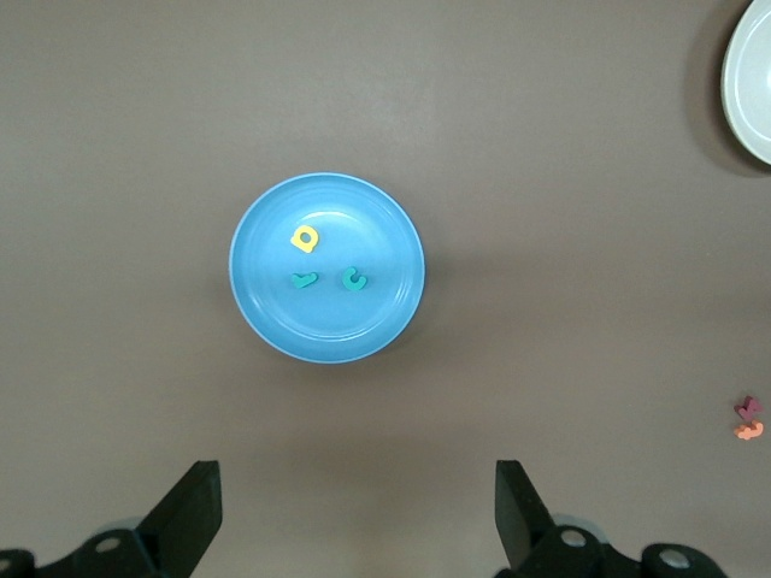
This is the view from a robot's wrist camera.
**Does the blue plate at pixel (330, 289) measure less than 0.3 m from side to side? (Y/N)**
Y

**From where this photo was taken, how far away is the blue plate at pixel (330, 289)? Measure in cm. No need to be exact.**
50

